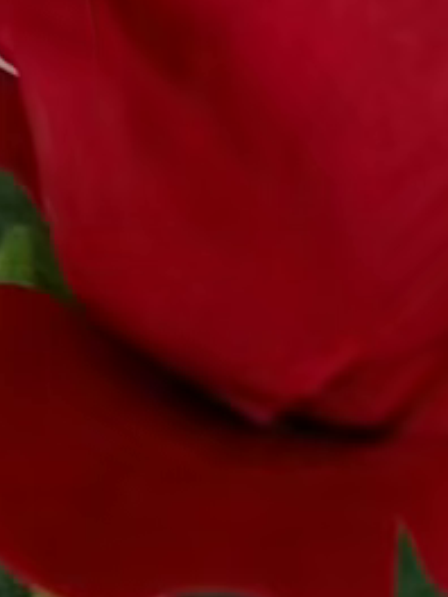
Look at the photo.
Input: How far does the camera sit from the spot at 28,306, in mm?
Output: 75 millimeters
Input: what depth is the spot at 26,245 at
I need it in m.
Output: 0.099 meters
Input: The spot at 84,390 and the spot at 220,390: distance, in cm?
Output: 1.0 centimeters
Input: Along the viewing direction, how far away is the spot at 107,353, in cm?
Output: 7.1 centimeters
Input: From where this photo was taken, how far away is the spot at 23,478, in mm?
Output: 59 millimeters
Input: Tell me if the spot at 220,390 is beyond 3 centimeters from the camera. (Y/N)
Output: Y
